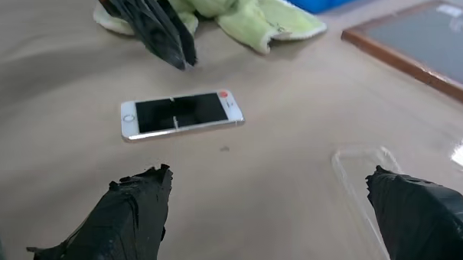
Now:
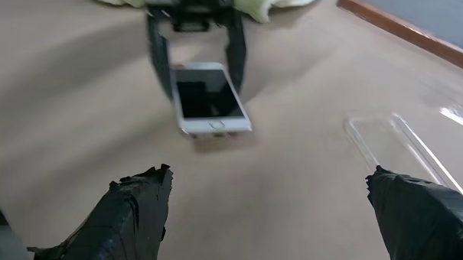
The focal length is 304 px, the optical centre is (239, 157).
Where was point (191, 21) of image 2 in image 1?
moved
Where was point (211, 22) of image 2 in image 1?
moved
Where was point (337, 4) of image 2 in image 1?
[342, 38]
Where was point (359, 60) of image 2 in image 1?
[356, 93]
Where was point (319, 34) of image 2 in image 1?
[319, 66]
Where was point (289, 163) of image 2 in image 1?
[270, 193]
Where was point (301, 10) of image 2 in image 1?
[304, 43]
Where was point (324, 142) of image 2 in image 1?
[308, 174]
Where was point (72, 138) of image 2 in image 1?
[65, 158]
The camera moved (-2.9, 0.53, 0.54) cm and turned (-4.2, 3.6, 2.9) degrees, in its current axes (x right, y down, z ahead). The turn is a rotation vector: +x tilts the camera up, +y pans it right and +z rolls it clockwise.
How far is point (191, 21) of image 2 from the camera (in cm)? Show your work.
In image 1: it moved, so can't triangulate
Estimated depth ~ 25.4 cm
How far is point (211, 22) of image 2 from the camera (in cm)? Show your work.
In image 1: it moved, so can't triangulate
Estimated depth ~ 25.9 cm
